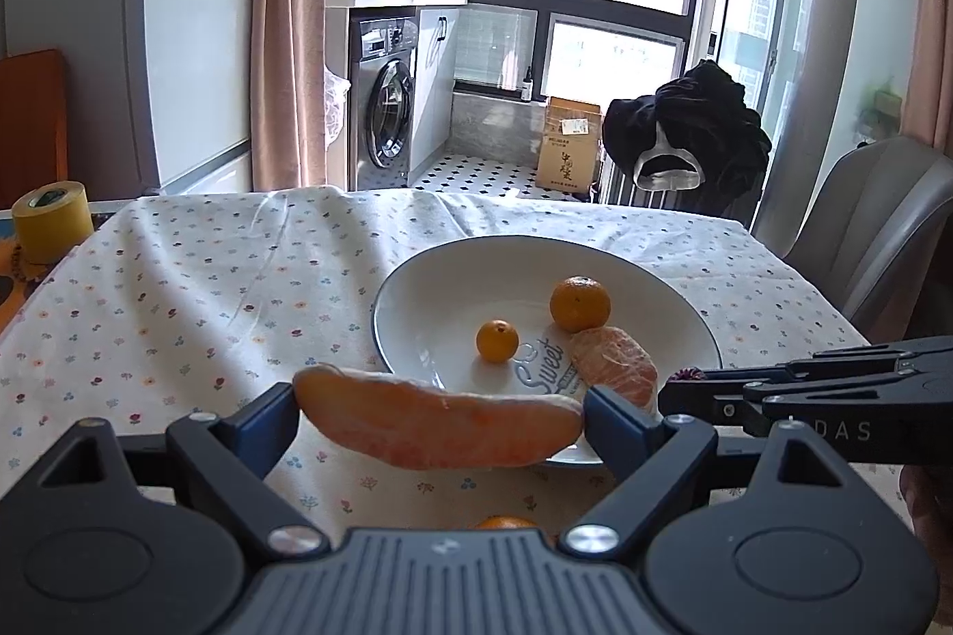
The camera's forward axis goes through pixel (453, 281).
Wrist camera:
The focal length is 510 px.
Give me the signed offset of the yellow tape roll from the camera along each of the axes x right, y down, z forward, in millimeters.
(-343, -44, 349)
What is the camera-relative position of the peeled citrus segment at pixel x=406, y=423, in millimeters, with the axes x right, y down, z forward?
(-9, 40, 127)
